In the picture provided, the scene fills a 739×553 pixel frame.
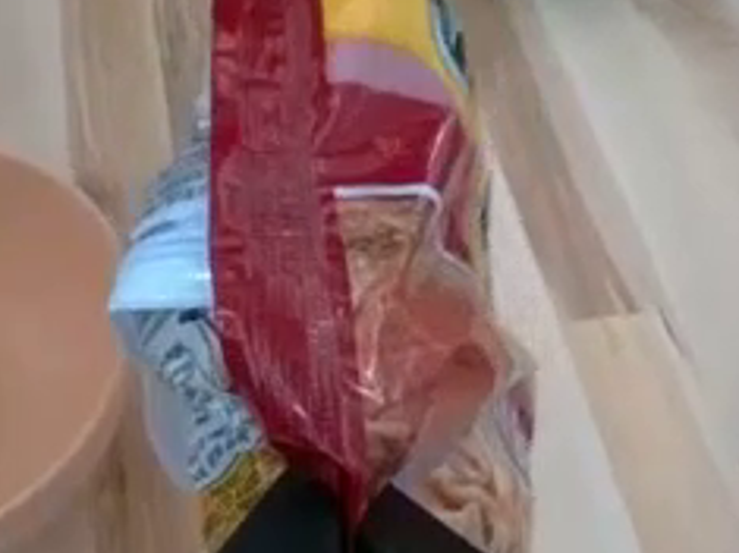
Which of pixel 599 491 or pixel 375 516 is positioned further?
pixel 599 491

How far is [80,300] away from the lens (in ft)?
1.066

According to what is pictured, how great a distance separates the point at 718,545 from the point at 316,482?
0.281m

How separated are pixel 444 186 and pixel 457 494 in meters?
0.033

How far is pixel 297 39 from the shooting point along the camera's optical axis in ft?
0.384

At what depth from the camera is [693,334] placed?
391mm

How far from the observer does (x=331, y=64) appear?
116 mm

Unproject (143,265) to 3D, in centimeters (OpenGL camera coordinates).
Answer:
(-2.7, 0.1, -11.9)

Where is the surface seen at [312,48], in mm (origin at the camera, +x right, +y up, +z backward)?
(-7, 25, -116)

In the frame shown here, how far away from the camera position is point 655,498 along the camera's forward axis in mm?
351

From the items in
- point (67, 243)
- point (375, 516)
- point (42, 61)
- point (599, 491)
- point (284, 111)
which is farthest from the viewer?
point (42, 61)

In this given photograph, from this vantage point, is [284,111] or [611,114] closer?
[284,111]

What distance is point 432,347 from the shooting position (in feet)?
0.347

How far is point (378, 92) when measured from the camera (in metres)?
0.115

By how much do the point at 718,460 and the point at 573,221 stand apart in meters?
0.109

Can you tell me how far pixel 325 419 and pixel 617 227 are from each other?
0.341 metres

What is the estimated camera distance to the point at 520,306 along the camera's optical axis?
0.393 metres

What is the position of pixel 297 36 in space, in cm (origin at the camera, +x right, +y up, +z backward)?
(-0.9, 2.7, -11.7)

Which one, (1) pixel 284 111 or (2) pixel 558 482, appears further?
(2) pixel 558 482

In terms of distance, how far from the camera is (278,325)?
98 millimetres

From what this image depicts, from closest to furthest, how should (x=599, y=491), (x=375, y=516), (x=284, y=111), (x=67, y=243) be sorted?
(x=375, y=516) < (x=284, y=111) < (x=67, y=243) < (x=599, y=491)

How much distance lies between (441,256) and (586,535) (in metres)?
0.255

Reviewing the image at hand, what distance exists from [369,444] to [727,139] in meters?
0.390
